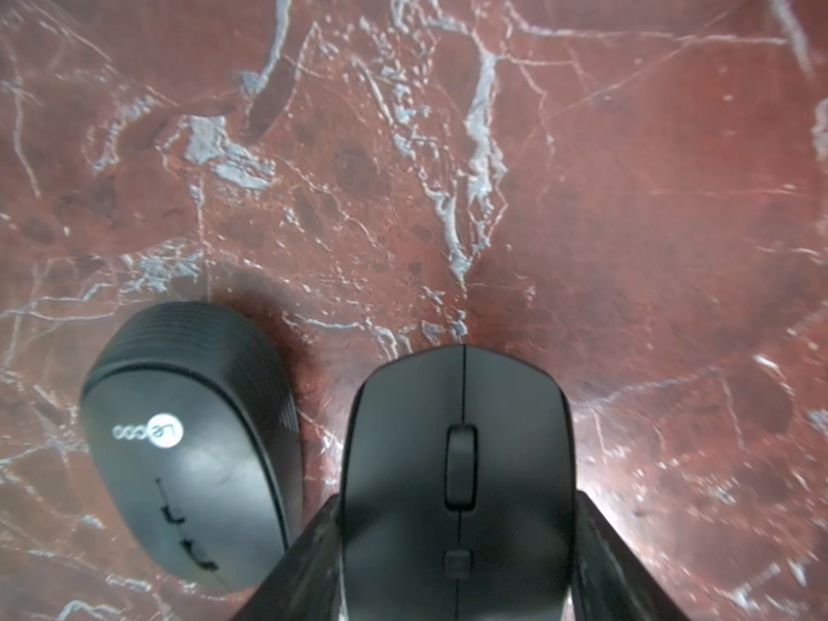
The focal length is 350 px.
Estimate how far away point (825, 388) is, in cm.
11.9
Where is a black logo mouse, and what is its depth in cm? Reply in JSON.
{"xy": [191, 447], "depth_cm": 10.0}
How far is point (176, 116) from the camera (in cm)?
11.5
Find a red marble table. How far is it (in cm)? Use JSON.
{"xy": [658, 216], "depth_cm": 11.2}
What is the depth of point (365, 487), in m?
0.08
